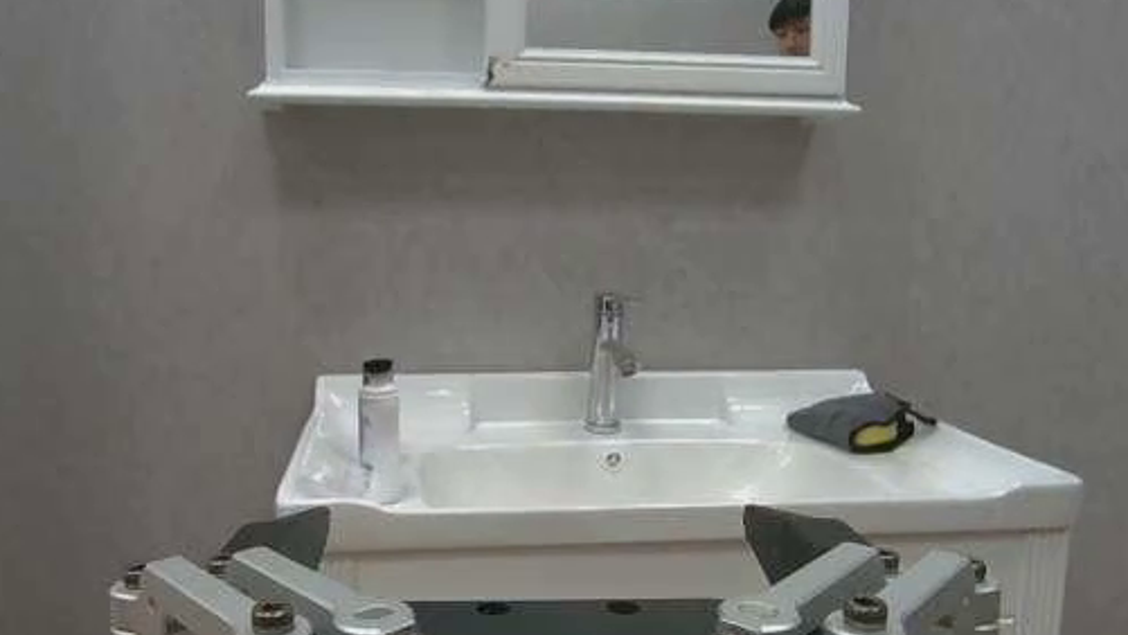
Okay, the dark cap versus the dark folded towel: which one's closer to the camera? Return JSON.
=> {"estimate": "dark cap"}
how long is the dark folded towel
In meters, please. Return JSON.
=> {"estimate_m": 0.17}
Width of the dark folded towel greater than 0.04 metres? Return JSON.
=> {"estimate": true}
